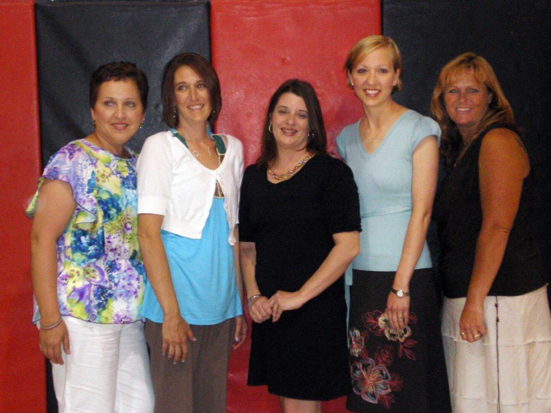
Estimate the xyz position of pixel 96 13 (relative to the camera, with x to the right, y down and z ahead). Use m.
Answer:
(-0.86, -0.92, 2.59)

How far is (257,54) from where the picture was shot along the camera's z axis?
262cm

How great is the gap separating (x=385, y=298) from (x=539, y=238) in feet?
3.80

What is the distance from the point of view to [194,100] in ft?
6.54

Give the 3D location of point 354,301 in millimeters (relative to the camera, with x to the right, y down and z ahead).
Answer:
(293, 354, 1987)

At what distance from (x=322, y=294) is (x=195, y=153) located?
2.30 feet

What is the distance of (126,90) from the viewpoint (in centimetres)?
201

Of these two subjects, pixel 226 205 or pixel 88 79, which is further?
pixel 88 79

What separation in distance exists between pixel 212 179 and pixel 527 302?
122 centimetres

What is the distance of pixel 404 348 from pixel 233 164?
93cm

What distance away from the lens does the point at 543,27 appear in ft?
8.49

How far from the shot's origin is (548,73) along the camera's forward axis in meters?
2.60

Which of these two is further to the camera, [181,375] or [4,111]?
[4,111]

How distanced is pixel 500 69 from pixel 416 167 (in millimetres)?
1075

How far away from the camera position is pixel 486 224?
188 centimetres

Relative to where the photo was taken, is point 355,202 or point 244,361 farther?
point 244,361

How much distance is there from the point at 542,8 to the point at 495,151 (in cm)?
115

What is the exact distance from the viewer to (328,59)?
262 cm

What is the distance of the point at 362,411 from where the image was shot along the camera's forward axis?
75.3 inches

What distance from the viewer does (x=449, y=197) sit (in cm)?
205

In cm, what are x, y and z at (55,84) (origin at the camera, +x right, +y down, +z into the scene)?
(-106, -59, 261)
